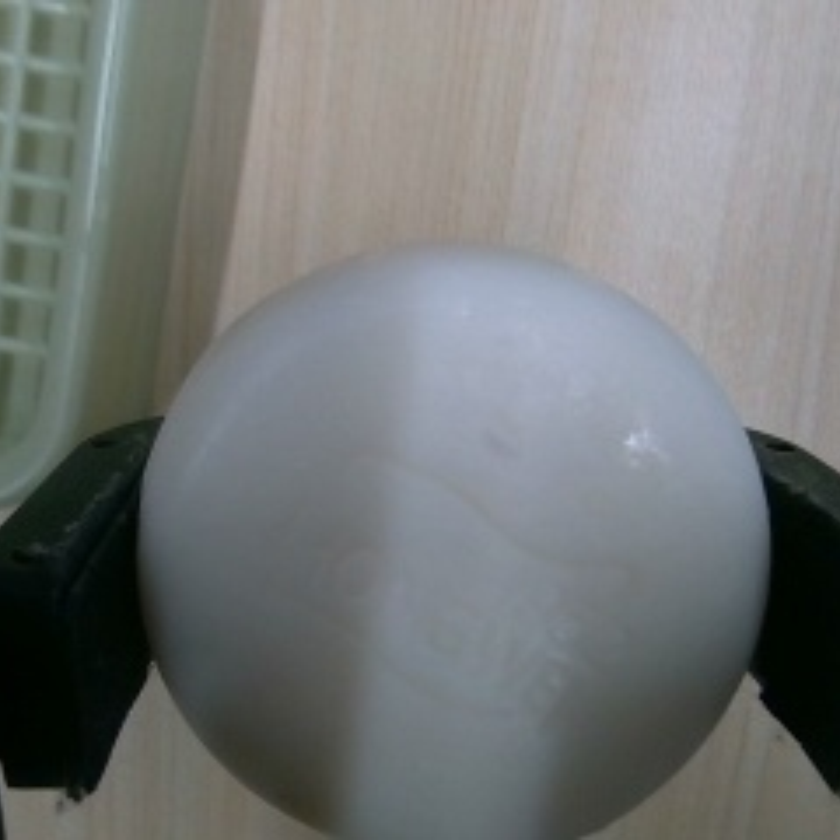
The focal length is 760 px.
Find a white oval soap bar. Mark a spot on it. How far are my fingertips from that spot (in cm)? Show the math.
Where the fingertips would meet: at (429, 470), depth ≈ 11.4 cm
White oval soap bar: at (453, 502), depth ≈ 6.8 cm
Forward = object depth − fingertip depth = 6.8 − 11.4 = -4.6 cm
Right of the fingertips ≈ -0.2 cm
Down from the fingertips ≈ 0.0 cm
Total distance = √(forward² + right² + down²) = √((-4.6)² + (-0.2)² + 0.0²) = 4.6 cm
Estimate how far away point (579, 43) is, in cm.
14.1
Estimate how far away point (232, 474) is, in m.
0.071
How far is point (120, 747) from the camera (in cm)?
16.6
